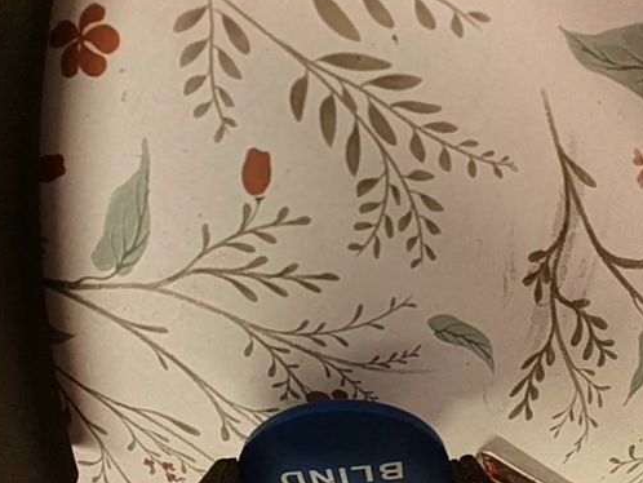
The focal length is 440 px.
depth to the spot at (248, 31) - 8 cm
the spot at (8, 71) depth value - 7 cm
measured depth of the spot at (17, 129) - 7 cm
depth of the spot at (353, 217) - 9 cm
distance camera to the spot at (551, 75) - 8 cm
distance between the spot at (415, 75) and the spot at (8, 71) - 8 cm
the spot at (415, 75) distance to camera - 8 cm
